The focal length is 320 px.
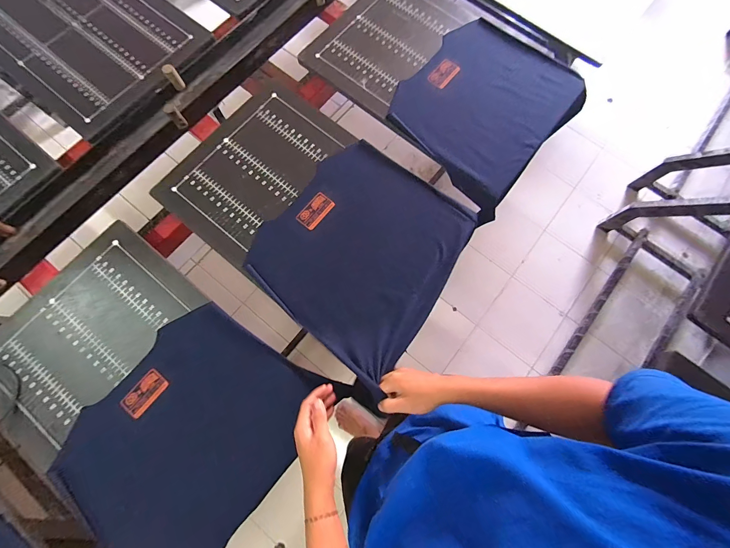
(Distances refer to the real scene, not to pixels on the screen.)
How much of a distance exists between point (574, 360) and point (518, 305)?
401 millimetres

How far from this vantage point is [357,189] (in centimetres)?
69.8

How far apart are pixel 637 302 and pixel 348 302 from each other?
5.596ft

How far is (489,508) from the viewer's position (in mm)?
298

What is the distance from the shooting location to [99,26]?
826mm

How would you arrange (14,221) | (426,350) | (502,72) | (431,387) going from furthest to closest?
(426,350)
(502,72)
(14,221)
(431,387)

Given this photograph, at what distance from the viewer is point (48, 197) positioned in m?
0.701

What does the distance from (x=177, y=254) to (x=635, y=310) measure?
7.578 feet

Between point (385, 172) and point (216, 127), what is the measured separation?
17.07 inches

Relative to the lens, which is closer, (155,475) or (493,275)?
(155,475)

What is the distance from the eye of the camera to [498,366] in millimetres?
1501

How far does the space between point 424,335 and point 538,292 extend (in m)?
0.623

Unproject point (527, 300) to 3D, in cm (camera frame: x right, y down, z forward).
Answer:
(81.4, 13.1, 157.5)

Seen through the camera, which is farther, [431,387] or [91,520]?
[91,520]

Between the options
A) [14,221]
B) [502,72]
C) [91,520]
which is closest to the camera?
[91,520]

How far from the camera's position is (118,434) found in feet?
1.940

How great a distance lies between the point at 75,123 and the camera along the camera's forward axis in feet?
2.454

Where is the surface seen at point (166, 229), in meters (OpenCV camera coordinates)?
(-0.463, -0.103, 0.735)

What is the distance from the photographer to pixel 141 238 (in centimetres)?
68.1

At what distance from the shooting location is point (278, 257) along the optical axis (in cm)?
66.5

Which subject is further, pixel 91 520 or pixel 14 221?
pixel 14 221

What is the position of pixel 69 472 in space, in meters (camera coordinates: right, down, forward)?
(-0.535, 0.359, 0.570)

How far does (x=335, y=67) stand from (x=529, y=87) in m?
0.490
